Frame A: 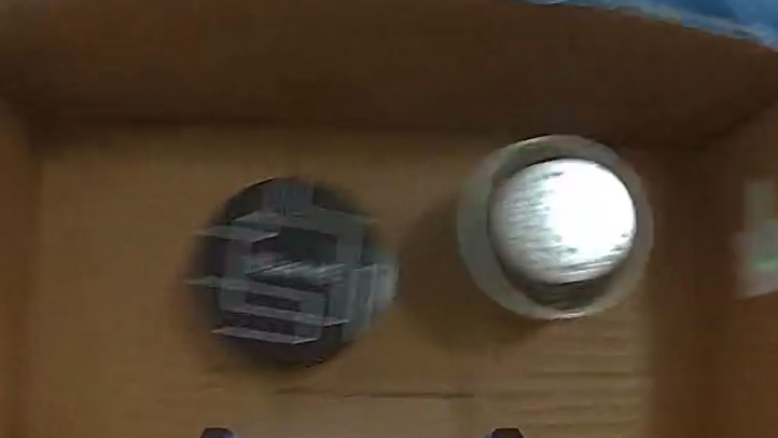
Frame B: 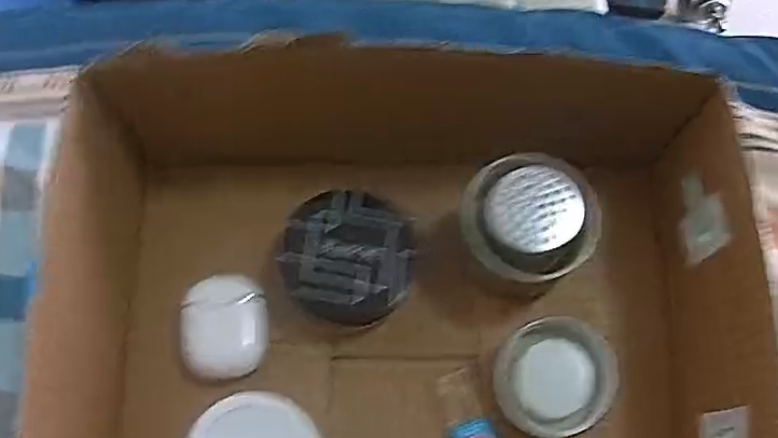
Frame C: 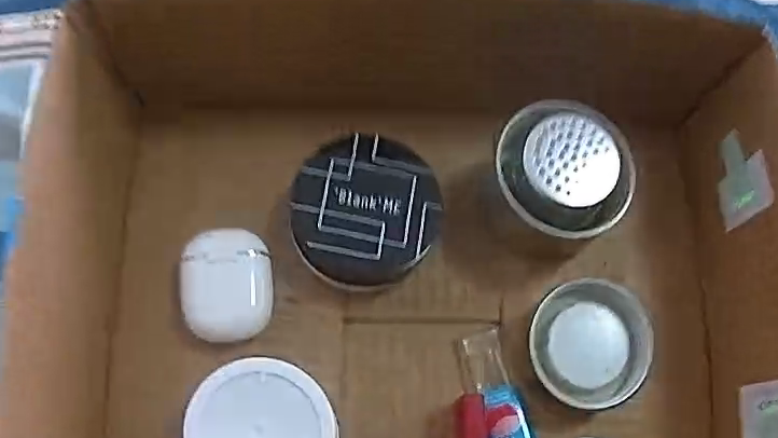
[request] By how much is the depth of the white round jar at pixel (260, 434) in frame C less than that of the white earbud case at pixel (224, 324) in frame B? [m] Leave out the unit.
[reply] 0.069
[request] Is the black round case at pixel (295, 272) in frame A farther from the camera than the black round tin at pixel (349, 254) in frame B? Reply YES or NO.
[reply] NO
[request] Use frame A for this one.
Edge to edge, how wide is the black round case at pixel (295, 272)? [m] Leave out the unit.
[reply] 0.073
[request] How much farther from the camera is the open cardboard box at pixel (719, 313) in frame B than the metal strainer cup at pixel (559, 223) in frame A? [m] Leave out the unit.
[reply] 0.078
